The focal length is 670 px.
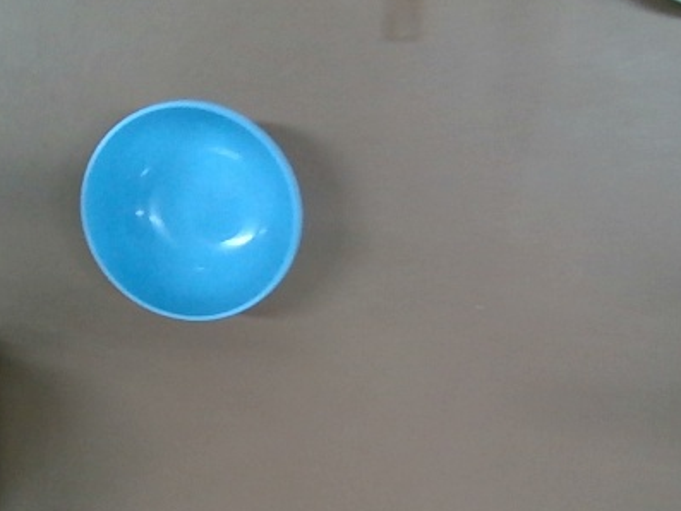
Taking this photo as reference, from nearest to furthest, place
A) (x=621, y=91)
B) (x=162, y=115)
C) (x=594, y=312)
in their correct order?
(x=162, y=115) → (x=621, y=91) → (x=594, y=312)

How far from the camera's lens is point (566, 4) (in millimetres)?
431

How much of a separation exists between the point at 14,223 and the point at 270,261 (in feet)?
0.62

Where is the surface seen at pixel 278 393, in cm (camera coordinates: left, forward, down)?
(4.6, 48.8, 10.3)

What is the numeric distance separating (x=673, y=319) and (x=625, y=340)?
36mm

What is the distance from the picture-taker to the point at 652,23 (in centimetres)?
43.2

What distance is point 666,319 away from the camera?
469mm

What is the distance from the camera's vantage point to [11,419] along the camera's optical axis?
0.50 metres

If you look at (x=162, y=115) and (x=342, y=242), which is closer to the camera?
(x=162, y=115)

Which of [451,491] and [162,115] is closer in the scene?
[162,115]

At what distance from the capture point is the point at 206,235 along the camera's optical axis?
46.0 centimetres

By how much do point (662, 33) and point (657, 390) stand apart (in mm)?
247

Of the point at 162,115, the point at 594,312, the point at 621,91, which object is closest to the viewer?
the point at 162,115

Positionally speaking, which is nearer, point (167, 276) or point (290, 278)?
point (167, 276)

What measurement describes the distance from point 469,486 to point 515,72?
0.990ft

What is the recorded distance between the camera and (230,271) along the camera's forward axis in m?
0.45

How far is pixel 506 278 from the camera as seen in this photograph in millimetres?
466

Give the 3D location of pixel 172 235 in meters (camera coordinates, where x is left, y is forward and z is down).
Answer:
(0.115, 0.458, -0.013)

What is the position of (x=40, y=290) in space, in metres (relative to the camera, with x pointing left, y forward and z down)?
(0.216, 0.477, 0.026)

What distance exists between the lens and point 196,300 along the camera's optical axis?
434 mm

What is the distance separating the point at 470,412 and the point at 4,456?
1.183ft

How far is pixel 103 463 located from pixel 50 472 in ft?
0.14

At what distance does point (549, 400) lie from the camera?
0.48m
